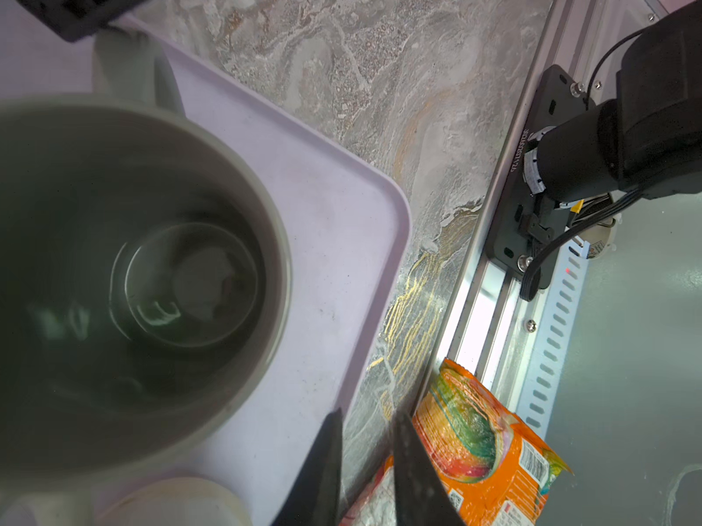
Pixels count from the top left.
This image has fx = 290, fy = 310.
Find out if the spot at (544, 409) is farther than 5.4 inches from the camera
1: Yes
2: No
1
Quick one: depth of the spot at (403, 367)?
1: 5.8 inches
2: 8.4 inches
3: 4.0 inches
4: 12.2 inches
2
What's the depth to the spot at (518, 314)?
1: 9.7 inches
2: 14.8 inches
3: 6.4 inches
1
Tell me the distance from the viewpoint to the spot at (402, 408).
1: 5.4 inches
2: 2.2 inches
3: 3.5 inches
4: 8.3 inches
4
How far is the spot at (307, 74) to the spot at (525, 76)?
1: 2.1 inches
2: 5.3 inches
3: 3.3 inches
4: 8.4 inches
4
What's the z-distance of the spot at (307, 74) from the camera?
1: 5.7 inches
2: 8.2 inches
2
If you stretched a string from the spot at (544, 409) straight to the spot at (403, 367), how long would it be?
1: 19.4 inches
2: 10.5 inches
3: 3.0 inches
4: 5.6 inches
4
Less than 6 inches from the camera: is that where the spot at (525, 76) is?
1: Yes
2: No
2
